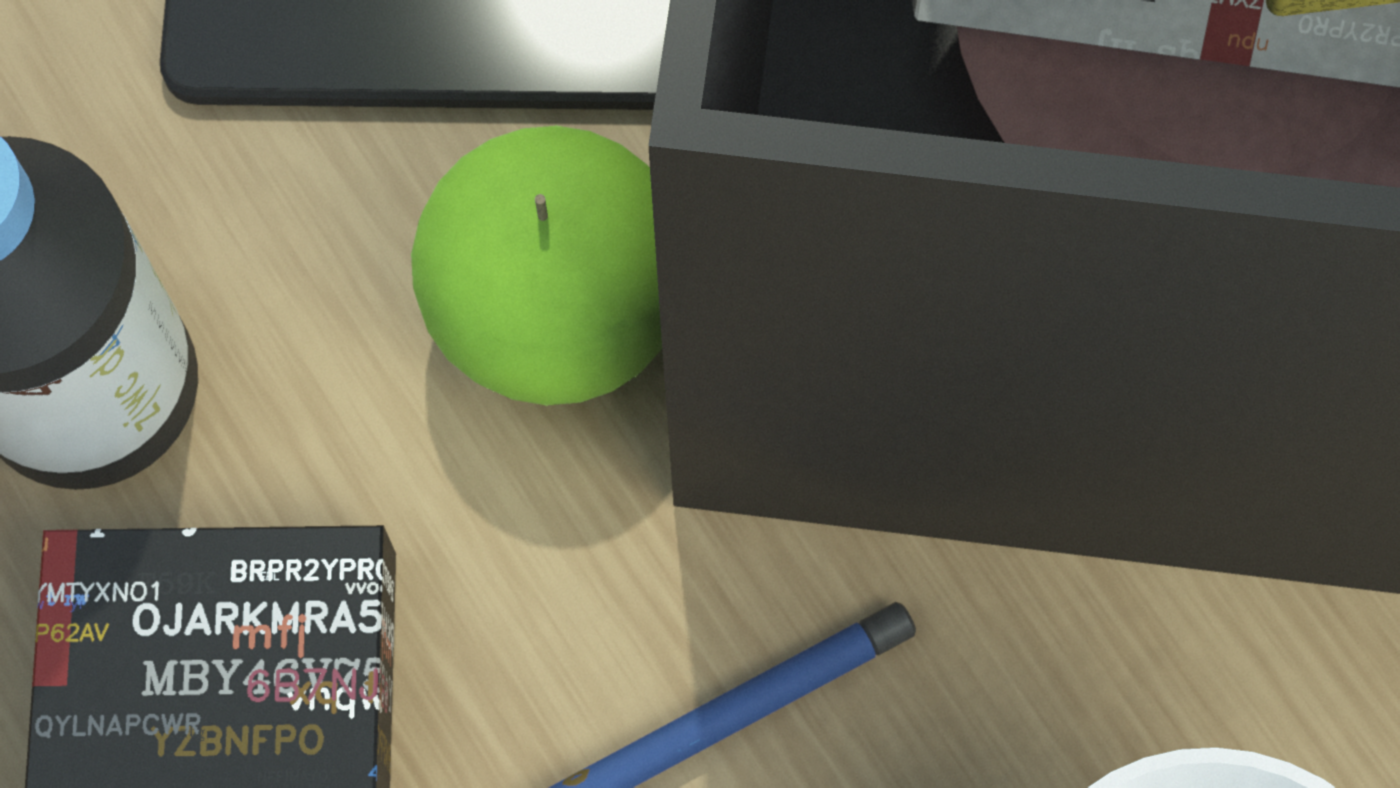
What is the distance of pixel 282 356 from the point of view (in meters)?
0.685

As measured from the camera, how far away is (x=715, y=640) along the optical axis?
2.164 ft

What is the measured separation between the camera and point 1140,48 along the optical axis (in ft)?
2.121

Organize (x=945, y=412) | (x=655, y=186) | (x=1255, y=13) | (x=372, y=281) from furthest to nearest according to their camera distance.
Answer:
1. (x=372, y=281)
2. (x=1255, y=13)
3. (x=945, y=412)
4. (x=655, y=186)

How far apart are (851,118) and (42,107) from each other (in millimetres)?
216

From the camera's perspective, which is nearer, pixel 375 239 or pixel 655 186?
pixel 655 186

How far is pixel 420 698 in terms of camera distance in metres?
0.656

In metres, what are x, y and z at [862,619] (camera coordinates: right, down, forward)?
(0.040, 0.056, 0.654)

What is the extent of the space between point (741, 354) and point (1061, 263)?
3.59 inches

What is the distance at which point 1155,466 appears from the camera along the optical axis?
1.938 feet

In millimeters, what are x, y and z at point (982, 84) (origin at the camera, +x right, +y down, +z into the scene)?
(73, -80, 681)

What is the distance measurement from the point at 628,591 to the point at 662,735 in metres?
0.041

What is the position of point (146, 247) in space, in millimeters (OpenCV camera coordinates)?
(-145, -38, 695)

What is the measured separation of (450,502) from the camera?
672 mm

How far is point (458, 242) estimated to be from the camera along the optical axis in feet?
2.074

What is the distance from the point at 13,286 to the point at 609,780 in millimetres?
183

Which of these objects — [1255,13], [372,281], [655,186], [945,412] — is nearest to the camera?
[655,186]

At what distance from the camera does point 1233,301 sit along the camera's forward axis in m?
0.494

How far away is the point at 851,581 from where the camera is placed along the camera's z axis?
2.179 ft

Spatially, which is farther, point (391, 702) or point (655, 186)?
point (391, 702)

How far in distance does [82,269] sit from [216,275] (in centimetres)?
10.5

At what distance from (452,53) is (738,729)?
196 mm

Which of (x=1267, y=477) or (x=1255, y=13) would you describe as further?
(x=1255, y=13)
